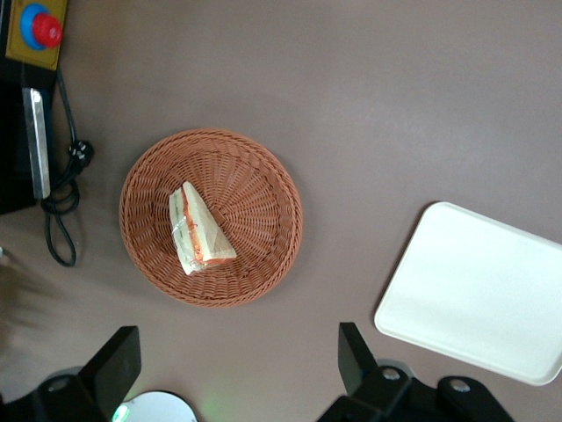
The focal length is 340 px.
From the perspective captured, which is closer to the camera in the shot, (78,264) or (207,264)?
(207,264)

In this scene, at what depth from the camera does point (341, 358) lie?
0.139 m

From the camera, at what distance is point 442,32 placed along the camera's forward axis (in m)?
0.524

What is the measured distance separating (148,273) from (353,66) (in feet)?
1.554

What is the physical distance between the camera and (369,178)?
1.897 ft

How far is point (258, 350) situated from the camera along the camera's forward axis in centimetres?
66.0

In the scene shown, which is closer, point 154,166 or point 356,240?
point 154,166

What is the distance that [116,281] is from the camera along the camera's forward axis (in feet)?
2.075

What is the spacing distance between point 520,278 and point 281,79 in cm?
54.8

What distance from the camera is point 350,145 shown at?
56.6cm

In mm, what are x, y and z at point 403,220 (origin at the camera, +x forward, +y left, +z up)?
(593, -210, -8)

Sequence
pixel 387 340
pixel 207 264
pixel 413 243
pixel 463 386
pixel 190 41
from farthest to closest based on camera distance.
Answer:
pixel 387 340, pixel 413 243, pixel 190 41, pixel 207 264, pixel 463 386

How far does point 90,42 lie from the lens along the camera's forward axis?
1.762 feet

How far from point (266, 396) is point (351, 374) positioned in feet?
2.099

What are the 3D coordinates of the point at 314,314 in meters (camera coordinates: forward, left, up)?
(0.639, -0.059, -0.185)

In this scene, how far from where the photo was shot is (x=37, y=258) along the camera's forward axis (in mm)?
625

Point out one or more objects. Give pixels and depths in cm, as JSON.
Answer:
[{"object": "sandwich", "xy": [197, 229], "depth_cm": 50.3}]

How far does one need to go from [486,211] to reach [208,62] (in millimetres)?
528
